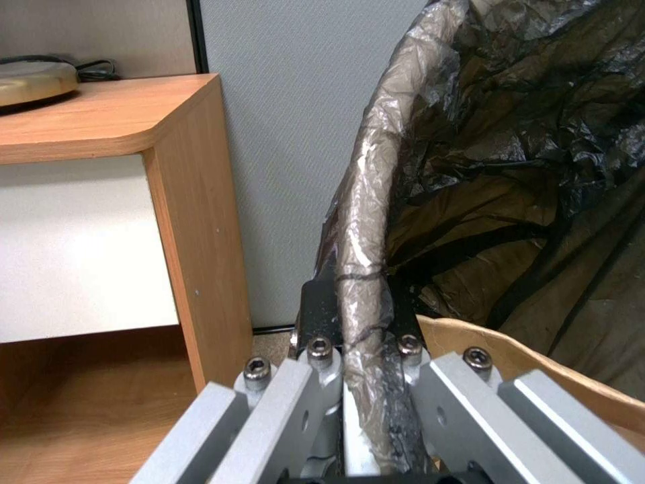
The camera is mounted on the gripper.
Q1. What depth would a depth sensor at the camera report for point <124, 127>? [m]
A1. 0.282 m.

Q2. How far off is point <320, 120> from whoever took this picture? [m]
A2. 0.538 m.

Q3. What is the Euclidean distance between point <52, 289> and point <78, 146>? [m]
A3. 0.127 m.

Q4. 0.56 m — is point <78, 146> closer than that to the camera? (Y/N)
A4. Y.

Q5. Along the camera's viewing axis, how much farther is point <162, 251> than point <187, 461>? [m]
A5. 0.239 m.

Q6. Which of point <52, 289> and point <343, 54> is the camera farther from?
A6. Point <343, 54>.

